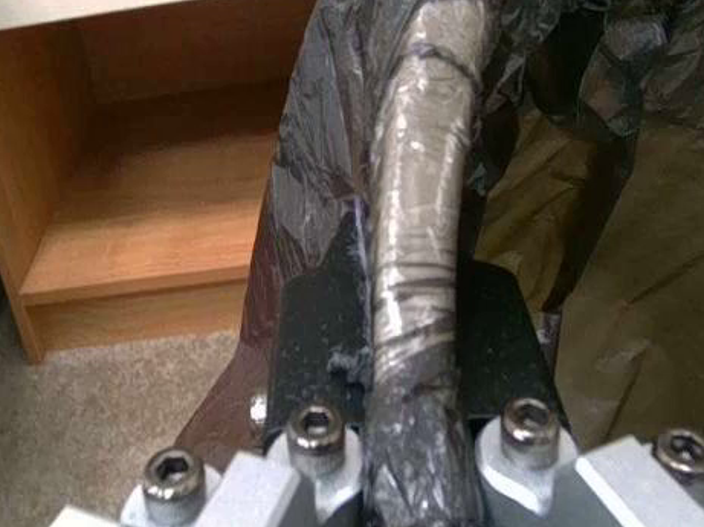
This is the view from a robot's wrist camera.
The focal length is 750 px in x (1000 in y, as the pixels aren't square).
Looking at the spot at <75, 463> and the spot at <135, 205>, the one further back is the spot at <135, 205>.
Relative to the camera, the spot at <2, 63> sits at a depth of 69.8 centimeters.
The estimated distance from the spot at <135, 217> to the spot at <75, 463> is 20.6 centimeters.
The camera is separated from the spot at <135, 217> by 78.6 centimeters.
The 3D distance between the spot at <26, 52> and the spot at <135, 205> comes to 16.3 centimeters.
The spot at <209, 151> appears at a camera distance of 85.5 centimeters.
